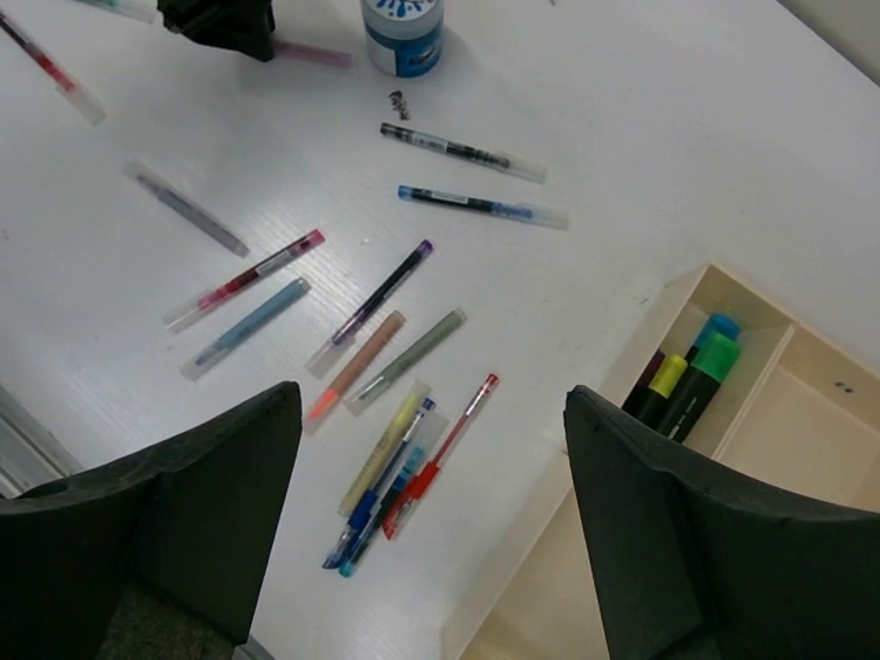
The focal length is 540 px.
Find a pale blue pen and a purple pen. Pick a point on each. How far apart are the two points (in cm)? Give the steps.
Pale blue pen: pixel (151, 182), depth ≈ 43.9 cm
Purple pen: pixel (319, 363), depth ≈ 42.6 cm
Gap across the image ≈ 20.5 cm
Depth gap = 43.9 - 42.6 = 1.3 cm
Distance = √(gap across the image² + depth gap²) = √(20.5² + 1.3²) = 20.5 cm
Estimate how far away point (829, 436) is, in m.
0.435
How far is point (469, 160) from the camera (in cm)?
45.3
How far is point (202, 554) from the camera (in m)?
0.093
